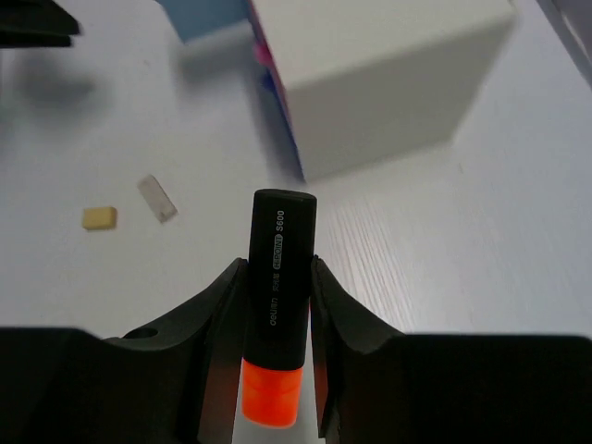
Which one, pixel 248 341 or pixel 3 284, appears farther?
pixel 3 284

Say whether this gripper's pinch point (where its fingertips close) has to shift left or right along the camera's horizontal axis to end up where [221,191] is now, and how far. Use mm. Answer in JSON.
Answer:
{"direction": "left", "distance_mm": 77}

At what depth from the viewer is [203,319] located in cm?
8.5

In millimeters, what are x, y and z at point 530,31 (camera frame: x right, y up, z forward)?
(280, 234, 428)

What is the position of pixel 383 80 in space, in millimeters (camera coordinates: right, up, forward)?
(65, 109, 267)

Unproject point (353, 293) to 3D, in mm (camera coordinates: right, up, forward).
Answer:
(56, -65, 355)

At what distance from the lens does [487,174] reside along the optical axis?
37.9 cm

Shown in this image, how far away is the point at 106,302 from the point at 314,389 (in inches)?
9.11

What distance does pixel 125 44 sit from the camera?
19.21 inches

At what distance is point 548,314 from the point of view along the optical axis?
331 millimetres

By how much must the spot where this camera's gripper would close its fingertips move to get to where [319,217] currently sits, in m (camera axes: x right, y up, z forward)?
(0.031, 0.027, 0.234)

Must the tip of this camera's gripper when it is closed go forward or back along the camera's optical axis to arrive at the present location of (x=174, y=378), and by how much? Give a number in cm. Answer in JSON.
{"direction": "back", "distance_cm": 9.7}

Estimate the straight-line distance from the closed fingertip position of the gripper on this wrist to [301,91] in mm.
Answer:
151

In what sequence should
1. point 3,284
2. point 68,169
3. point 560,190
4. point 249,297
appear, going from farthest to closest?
point 68,169
point 3,284
point 560,190
point 249,297

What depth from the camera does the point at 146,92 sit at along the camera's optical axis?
1.504 feet

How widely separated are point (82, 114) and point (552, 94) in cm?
56.3

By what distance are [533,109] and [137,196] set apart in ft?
1.492

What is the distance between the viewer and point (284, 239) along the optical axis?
0.456 feet

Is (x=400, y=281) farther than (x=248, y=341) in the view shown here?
Yes

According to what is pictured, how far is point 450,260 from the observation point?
356 millimetres

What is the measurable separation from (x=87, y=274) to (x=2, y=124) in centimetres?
25.4

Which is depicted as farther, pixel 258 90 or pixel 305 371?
pixel 258 90

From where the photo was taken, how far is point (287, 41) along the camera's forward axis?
0.256m

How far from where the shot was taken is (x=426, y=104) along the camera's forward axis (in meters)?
0.316

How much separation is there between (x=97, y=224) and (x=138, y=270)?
7.0 cm

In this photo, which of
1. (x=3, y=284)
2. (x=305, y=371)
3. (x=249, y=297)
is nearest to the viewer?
(x=249, y=297)

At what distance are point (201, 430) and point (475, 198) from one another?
1.212 feet
